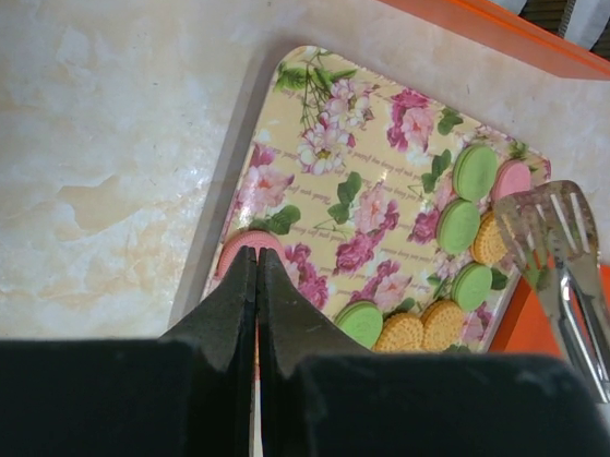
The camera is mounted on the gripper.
After a top-bottom mirror of this image, would the green cookie at (459,221) sit in the right or left half?
1: right
2: left
1
Ranking the objects by how close they appear to the image's bottom edge, closest first, does the orange cookie at (402,331) rank above the green cookie at (459,221)?
1: no
2: yes
2
